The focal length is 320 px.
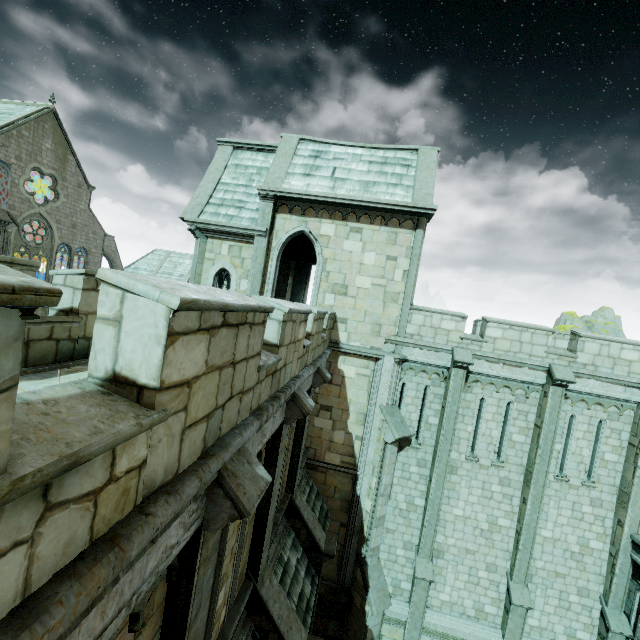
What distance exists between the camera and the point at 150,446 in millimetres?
2213

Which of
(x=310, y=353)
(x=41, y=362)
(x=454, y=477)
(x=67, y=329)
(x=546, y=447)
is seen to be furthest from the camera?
(x=454, y=477)

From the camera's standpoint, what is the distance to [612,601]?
11.3 meters

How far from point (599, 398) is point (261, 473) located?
44.7 ft

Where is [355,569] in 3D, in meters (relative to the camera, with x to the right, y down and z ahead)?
(1.40, 9.81, 12.58)

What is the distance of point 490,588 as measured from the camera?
12.1 meters

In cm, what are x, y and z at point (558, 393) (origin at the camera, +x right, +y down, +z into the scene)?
(857, 264, 1149)

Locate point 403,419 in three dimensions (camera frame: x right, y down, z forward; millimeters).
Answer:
(3249, 3872, 12453)

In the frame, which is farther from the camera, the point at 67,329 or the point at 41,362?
the point at 67,329

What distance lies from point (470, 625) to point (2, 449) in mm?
16841

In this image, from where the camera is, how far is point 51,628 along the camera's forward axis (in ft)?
4.65

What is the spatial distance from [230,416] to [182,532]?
3.61ft

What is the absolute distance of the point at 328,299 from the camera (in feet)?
42.6

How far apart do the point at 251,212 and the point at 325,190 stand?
10.9 ft

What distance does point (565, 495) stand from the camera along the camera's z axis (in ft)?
39.3

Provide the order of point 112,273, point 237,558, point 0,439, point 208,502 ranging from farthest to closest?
1. point 237,558
2. point 208,502
3. point 112,273
4. point 0,439

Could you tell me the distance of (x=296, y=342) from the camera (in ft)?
21.0

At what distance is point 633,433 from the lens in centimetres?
1152

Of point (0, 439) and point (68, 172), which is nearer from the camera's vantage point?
point (0, 439)

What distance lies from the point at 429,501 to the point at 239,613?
28.3 ft

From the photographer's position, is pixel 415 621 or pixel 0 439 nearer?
pixel 0 439

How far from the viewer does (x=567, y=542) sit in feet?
39.0

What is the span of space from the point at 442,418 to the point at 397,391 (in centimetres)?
191
